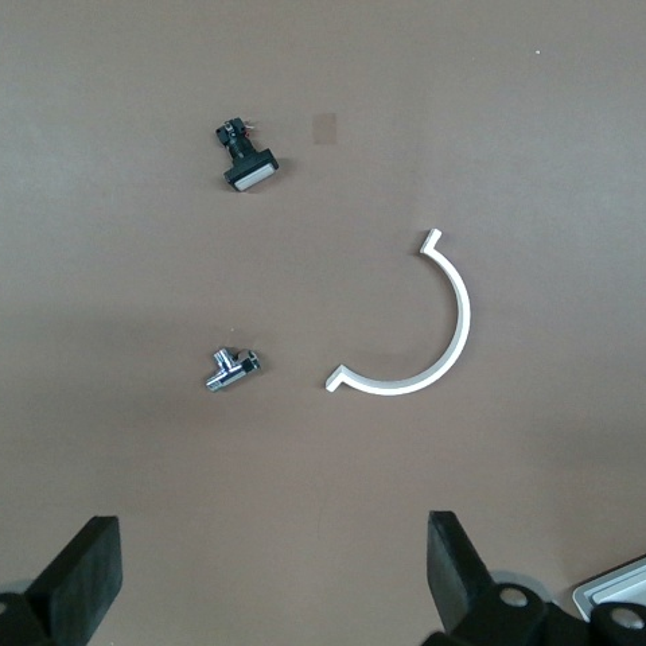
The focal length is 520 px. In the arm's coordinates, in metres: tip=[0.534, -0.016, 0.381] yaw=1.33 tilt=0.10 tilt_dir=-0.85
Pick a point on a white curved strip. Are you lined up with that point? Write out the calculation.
White curved strip: pixel (342, 376)
Going straight down, the gripper lands at: (320, 325)
Gap right in the picture ≈ 0.022 m
Gap up in the picture ≈ -0.049 m
Picture right, in the arm's axes = (cos(yaw), sin(yaw)) = (cos(1.33), sin(1.33)) = (0.238, 0.971)
Picture up, in the arm's axes = (-sin(yaw), cos(yaw)) = (-0.971, 0.238)
Move = gap right * picture right + gap up * picture up = 0.022 * (0.238, 0.971) + (-0.049) * (-0.971, 0.238) = (0.053, 0.010) m
Target = tip + move = (0.534, -0.016) + (0.053, 0.010) = (0.587, -0.006) m
Length of the move = sqrt(0.053^2 + 0.010^2) = 0.054 m
Lined up (within 0.02 m)? 0.054 >= 0.02, so no
